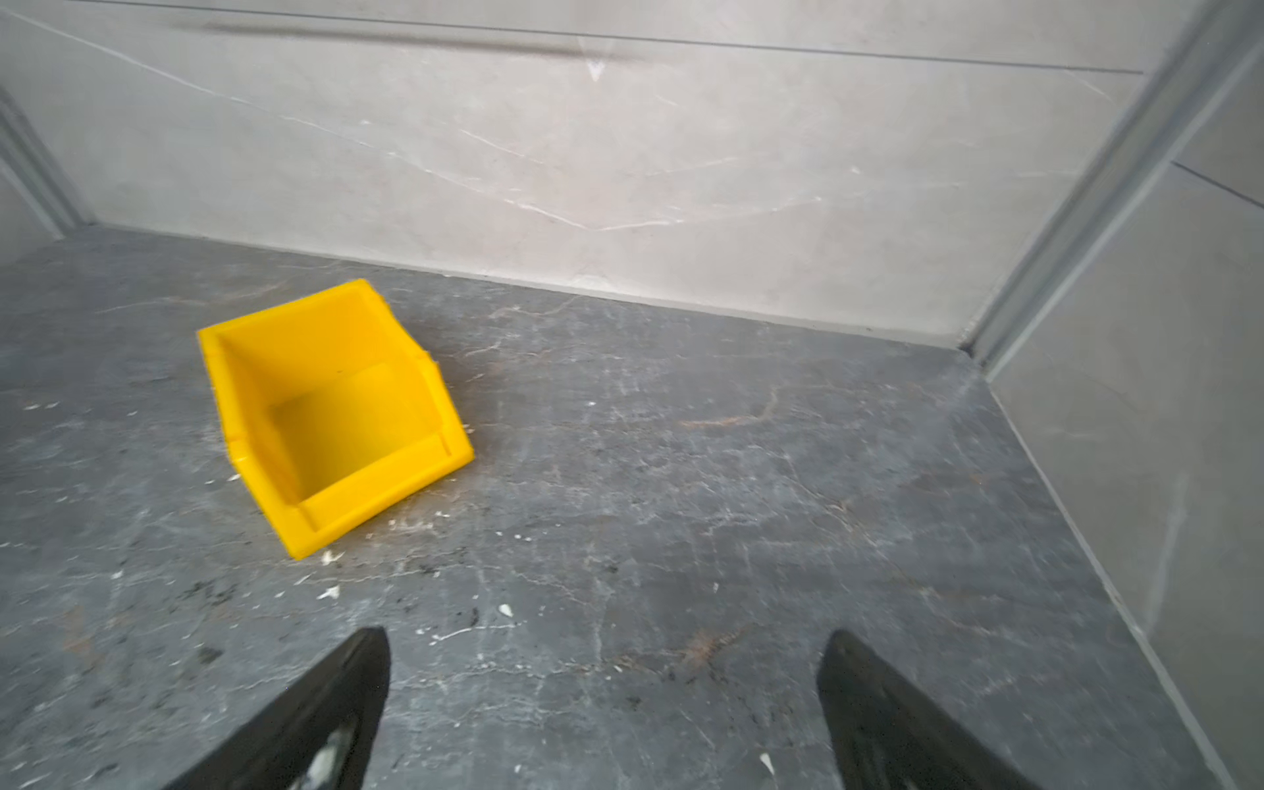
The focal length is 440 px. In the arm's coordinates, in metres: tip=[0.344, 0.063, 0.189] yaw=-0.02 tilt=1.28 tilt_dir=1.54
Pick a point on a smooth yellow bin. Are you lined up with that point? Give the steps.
Smooth yellow bin: at (344, 432)
Where the gripper would land if it went straight down: (591, 784)
Offset right in the picture ~ -0.203 m
Offset up in the picture ~ 0.206 m
Picture right, in the arm's axes = (cos(yaw), sin(yaw)) = (cos(-0.02), sin(-0.02)) = (1.000, -0.020)
Picture up, in the arm's axes = (-sin(yaw), cos(yaw)) = (0.020, 1.000)
Move = offset right * picture right + offset up * picture up = -0.203 * (1.000, -0.020) + 0.206 * (0.020, 1.000) = (-0.199, 0.210) m
Goal = tip + move = (0.344, 0.063) + (-0.199, 0.210) = (0.145, 0.273) m
Distance to move = sqrt((-0.199)**2 + 0.210**2) = 0.289 m
Lined up (within 0.02 m)? 0.289 >= 0.02, so no
